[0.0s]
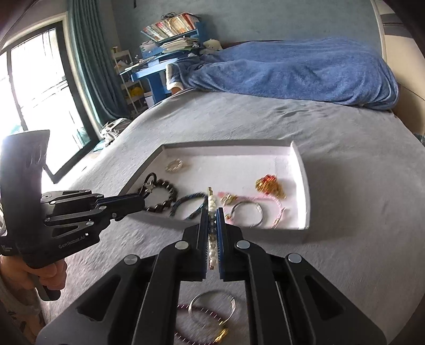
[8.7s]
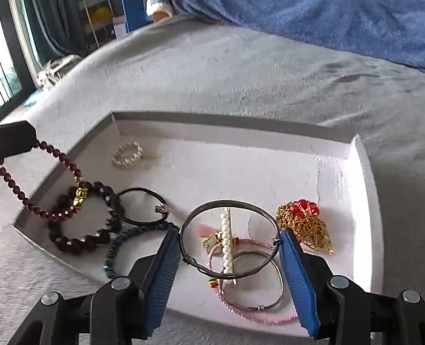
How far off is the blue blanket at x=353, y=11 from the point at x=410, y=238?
~0.680 m
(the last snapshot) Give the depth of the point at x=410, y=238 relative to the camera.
The camera is 0.162 m from the point at x=410, y=238.
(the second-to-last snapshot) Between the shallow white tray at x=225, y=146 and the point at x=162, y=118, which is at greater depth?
Farther: the point at x=162, y=118
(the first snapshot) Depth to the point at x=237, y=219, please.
Approximately 0.215 m.
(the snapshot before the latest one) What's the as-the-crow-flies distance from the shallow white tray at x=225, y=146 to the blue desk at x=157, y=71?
I get 1.400 m.
